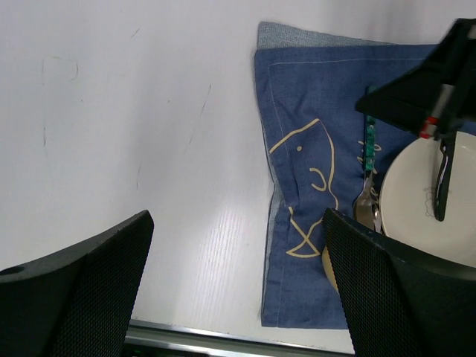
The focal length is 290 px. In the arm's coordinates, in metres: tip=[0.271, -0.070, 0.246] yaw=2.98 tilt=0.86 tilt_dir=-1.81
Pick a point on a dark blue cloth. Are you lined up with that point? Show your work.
Dark blue cloth: pixel (309, 88)
Spot straight below the gripper: (222, 188)
Gap right in the image ≈ 0.117 m
Gap up in the image ≈ 0.133 m
Image right, in the arm's axes = (cos(yaw), sin(yaw)) = (cos(2.98), sin(2.98)) = (-0.987, 0.161)
Image up, in the arm's axes = (-sin(yaw), cos(yaw)) = (-0.161, -0.987)
Move = gap right × image right + gap up × image up = 0.117 × (-0.987, 0.161) + 0.133 × (-0.161, -0.987) = (-0.137, -0.112) m
Target = tip + move = (0.271, -0.070) + (-0.137, -0.112) = (0.134, -0.182) m
Distance to move = √((-0.137)² + (-0.112)²) = 0.177 m
Lined up (within 0.02 m)? 0.177 ≥ 0.02, so no
